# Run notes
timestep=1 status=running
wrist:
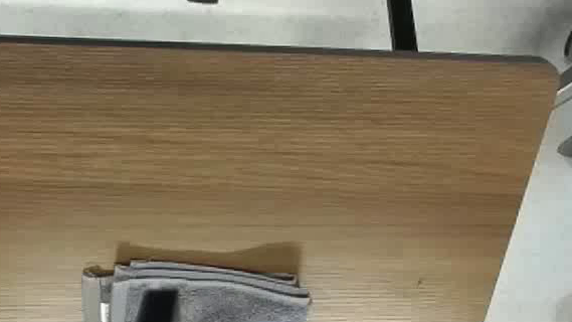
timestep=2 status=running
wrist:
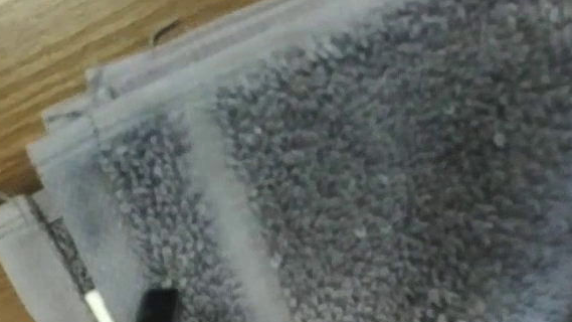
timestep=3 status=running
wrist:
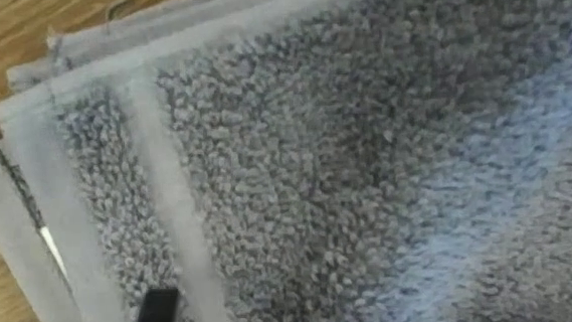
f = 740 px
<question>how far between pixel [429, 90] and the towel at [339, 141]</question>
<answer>I get 2.5cm.</answer>
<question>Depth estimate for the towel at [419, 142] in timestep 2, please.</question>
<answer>It's roughly 16.2cm from the lens.</answer>
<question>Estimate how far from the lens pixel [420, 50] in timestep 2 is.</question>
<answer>15.8cm from the camera.</answer>
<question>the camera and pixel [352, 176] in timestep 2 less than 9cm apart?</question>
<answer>no</answer>
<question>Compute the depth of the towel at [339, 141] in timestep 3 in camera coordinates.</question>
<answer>I'd say 18.7cm.</answer>
